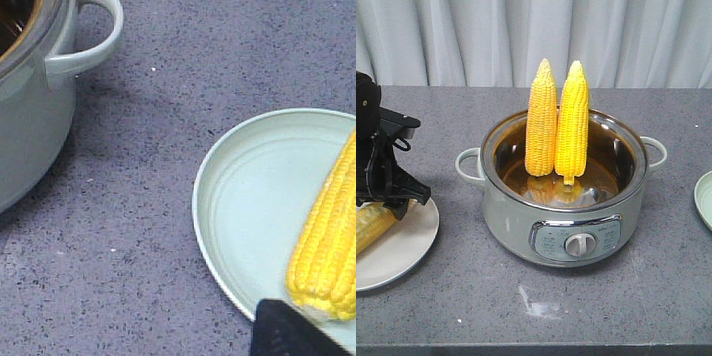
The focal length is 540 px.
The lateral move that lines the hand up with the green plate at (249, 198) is 10 centimetres right.
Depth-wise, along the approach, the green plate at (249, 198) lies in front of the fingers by 26 centimetres.
